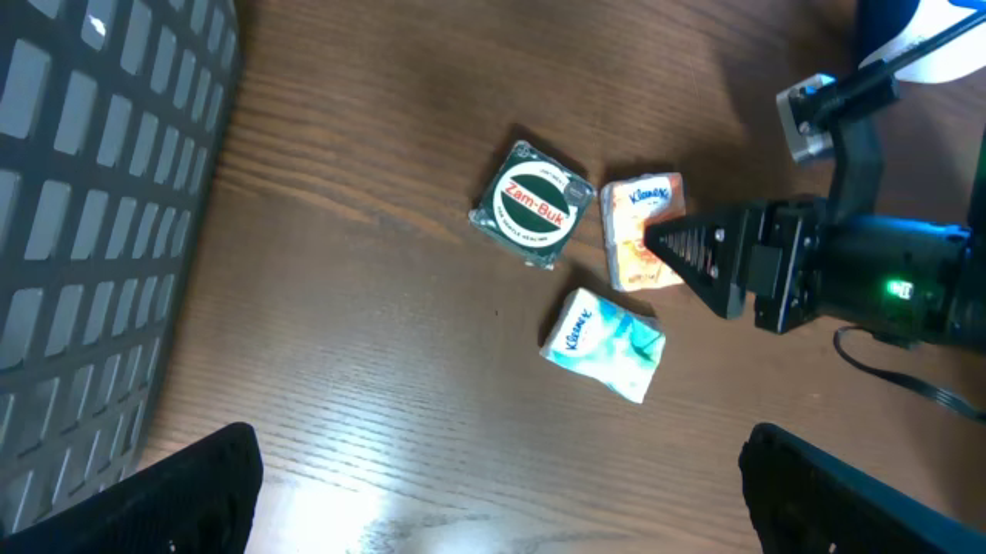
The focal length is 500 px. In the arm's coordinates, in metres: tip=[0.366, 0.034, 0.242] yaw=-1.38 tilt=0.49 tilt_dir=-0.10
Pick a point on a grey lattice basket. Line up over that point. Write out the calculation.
Grey lattice basket: pixel (120, 66)
Going straight down, the gripper lands at: (438, 333)
Gap right in the image ≈ -0.121 m
Gap up in the image ≈ 0.111 m
Image right, in the arm's axes = (cos(yaw), sin(yaw)) = (cos(-1.38), sin(-1.38)) = (0.190, -0.982)
Image up, in the arm's axes = (-sin(yaw), cos(yaw)) = (0.982, 0.190)
Move = gap right * image right + gap up * image up = -0.121 * (0.190, -0.982) + 0.111 * (0.982, 0.190) = (0.086, 0.140) m
Target = tip + move = (0.366, 0.034) + (0.086, 0.140) = (0.452, 0.174) m
Length of the move = sqrt(0.086^2 + 0.140^2) = 0.164 m
Already lined up (within 0.02 m)? 0.164 >= 0.02, so no
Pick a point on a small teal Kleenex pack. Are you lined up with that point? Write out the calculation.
Small teal Kleenex pack: pixel (604, 343)
Going straight down, the gripper lands at: (438, 333)
Gap right in the image ≈ 0.105 m
Gap up in the image ≈ -0.004 m
Image right, in the arm's axes = (cos(yaw), sin(yaw)) = (cos(-1.38), sin(-1.38)) = (0.190, -0.982)
Image up, in the arm's axes = (-sin(yaw), cos(yaw)) = (0.982, 0.190)
Move = gap right * image right + gap up * image up = 0.105 * (0.190, -0.982) + (-0.004) * (0.982, 0.190) = (0.016, -0.104) m
Target = tip + move = (0.366, 0.034) + (0.016, -0.104) = (0.382, -0.070) m
Length of the move = sqrt(0.016^2 + (-0.104)^2) = 0.105 m
Lined up (within 0.02 m)? 0.105 >= 0.02, so no
